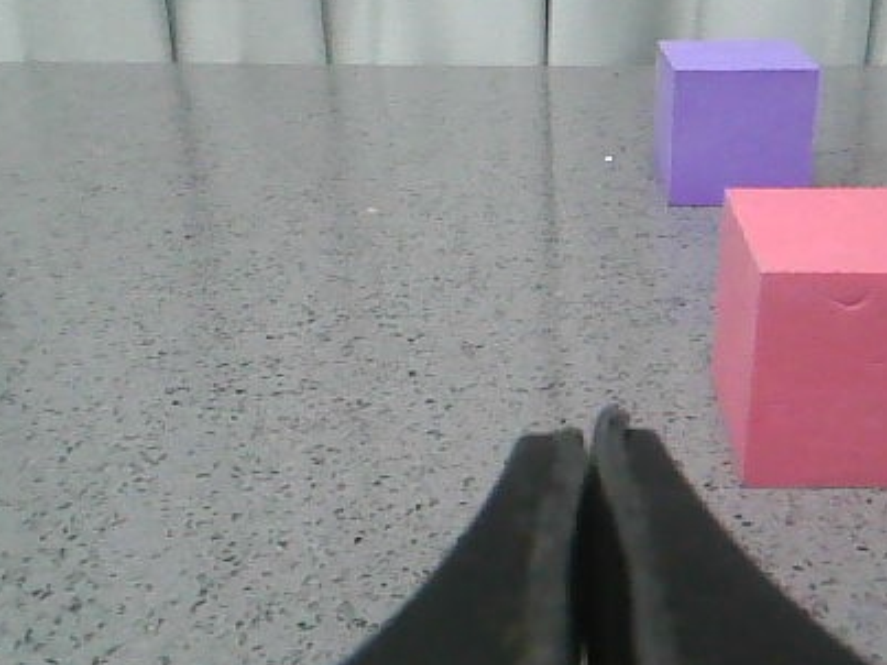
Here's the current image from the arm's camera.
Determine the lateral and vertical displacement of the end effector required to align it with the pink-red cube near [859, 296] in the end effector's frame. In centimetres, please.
Shift 6.7 cm right and 2.6 cm down.
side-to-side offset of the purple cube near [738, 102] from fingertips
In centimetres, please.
Probably 6.8 cm right.
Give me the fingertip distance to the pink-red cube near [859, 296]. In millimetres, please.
Looks like 156 mm.
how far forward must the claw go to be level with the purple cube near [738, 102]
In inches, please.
About 13.5 in.
